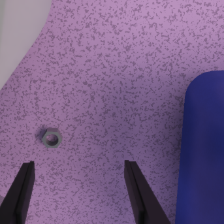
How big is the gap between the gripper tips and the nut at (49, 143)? roughly 6.5cm
